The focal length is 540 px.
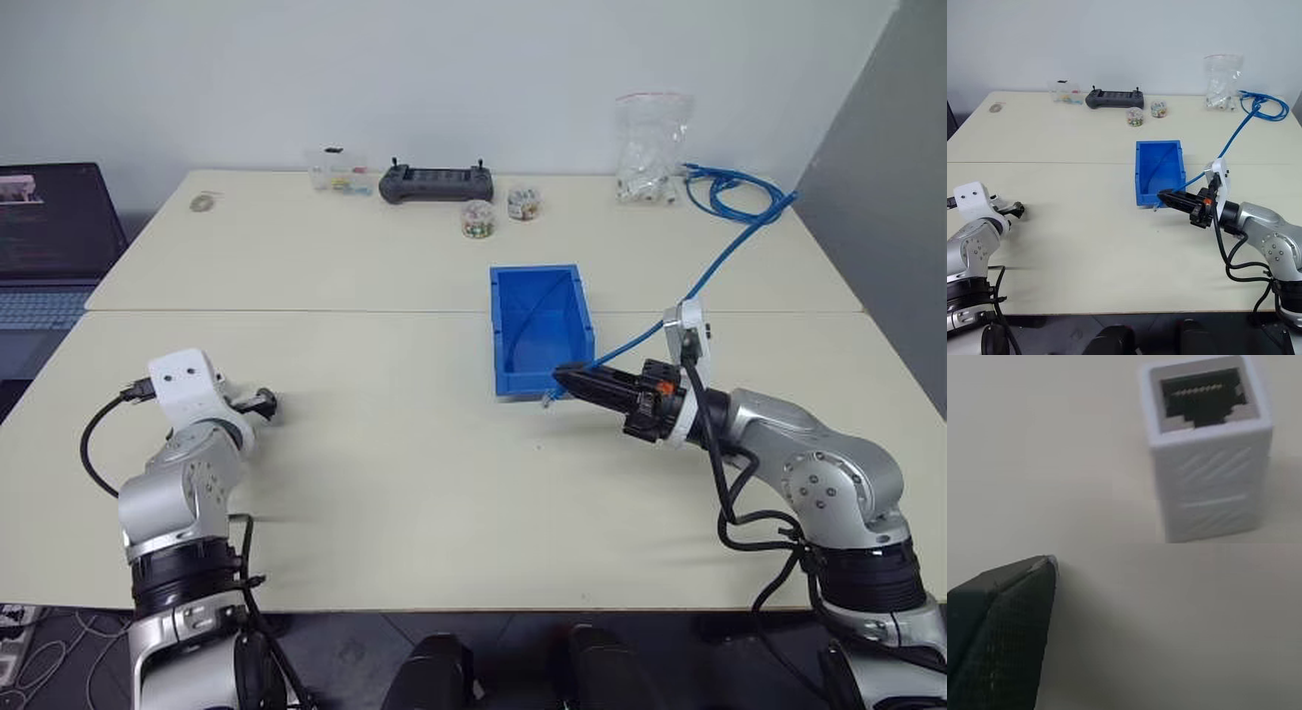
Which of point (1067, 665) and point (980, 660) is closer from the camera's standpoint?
point (980, 660)

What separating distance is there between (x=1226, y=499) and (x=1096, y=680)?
0.131 feet

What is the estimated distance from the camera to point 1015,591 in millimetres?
83

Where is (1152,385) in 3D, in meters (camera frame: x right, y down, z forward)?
(0.005, -0.024, 0.088)

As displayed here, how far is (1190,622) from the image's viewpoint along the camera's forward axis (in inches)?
3.90

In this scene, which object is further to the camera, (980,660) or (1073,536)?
(1073,536)

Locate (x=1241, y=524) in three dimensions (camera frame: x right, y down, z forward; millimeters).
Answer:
(23, -1, 102)

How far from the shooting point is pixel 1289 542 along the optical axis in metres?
0.103

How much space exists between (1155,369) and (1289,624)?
0.052 meters

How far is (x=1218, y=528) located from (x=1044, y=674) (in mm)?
42

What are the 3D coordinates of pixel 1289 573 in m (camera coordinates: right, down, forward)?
(0.032, 0.008, 0.101)

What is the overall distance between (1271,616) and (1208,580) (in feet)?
0.045

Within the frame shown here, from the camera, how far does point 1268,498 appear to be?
107 millimetres

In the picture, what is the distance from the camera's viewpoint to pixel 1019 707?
82mm

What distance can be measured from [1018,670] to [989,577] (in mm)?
15

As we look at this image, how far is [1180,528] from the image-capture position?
0.332 ft

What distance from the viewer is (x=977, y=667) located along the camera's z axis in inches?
2.73

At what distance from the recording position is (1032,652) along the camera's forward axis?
87 millimetres

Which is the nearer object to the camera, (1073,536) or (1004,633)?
(1004,633)

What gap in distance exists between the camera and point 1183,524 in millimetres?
100
